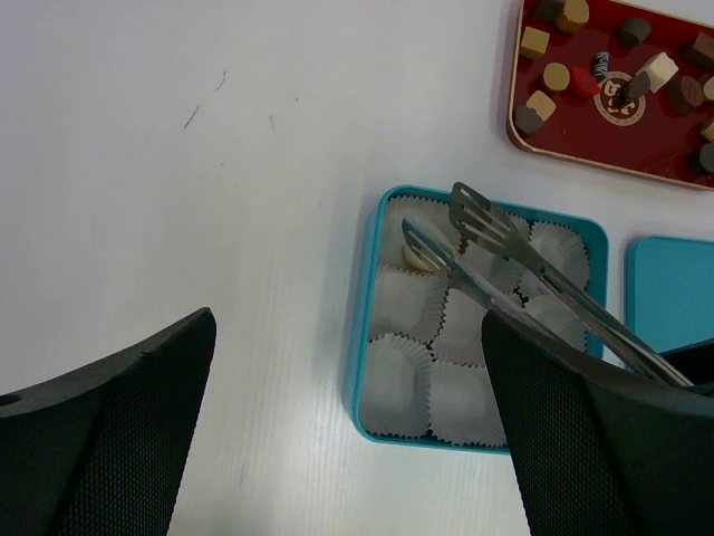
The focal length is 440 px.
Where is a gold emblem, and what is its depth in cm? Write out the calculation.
Position in the image: (623, 114)
Edges: (605, 79), (635, 123)
Size in pixels = √((635 - 605)² + (123 - 79)²) = 53 px
Physical size ≈ 5.1 cm
Distance = focal length × physical size / size in pixels = 440 × 5.1 / 53 = 42.3 cm
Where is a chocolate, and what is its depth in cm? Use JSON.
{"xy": [636, 28], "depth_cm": 40.9}
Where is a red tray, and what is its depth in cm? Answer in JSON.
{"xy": [645, 140], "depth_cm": 41.3}
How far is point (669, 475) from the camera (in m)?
0.064
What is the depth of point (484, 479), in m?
0.356
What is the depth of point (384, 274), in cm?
36.1
